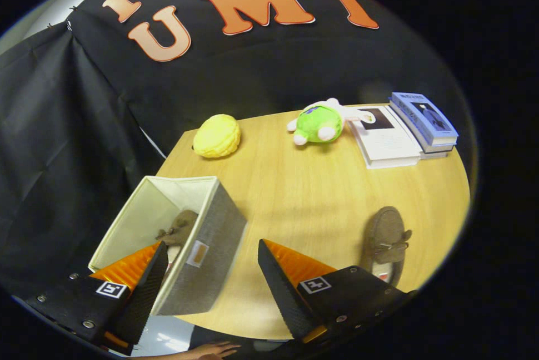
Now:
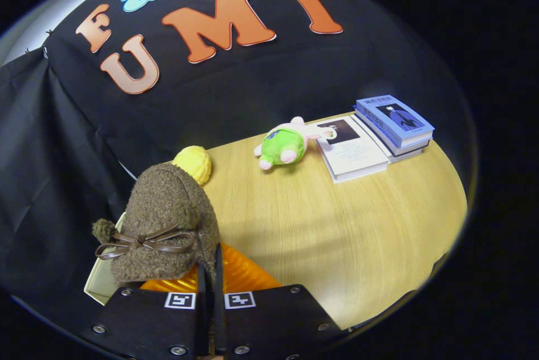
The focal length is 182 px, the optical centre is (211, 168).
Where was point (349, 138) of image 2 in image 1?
[384, 127]
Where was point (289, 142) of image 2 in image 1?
[328, 119]
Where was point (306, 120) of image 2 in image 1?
[340, 103]
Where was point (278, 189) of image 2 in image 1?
[310, 167]
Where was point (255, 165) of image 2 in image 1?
[288, 140]
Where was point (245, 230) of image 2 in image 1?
[274, 206]
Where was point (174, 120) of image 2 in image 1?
[203, 89]
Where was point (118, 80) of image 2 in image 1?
[146, 48]
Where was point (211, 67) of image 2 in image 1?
[247, 41]
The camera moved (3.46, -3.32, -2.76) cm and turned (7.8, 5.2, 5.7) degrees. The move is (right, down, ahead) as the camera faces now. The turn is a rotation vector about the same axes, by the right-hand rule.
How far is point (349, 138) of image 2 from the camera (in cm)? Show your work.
In image 1: (384, 127)
Lens distortion: too large to triangulate
Depth by eye ~ 40.5 cm
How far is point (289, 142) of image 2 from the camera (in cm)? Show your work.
In image 1: (328, 119)
Lens distortion: too large to triangulate
Depth by eye ~ 42.0 cm
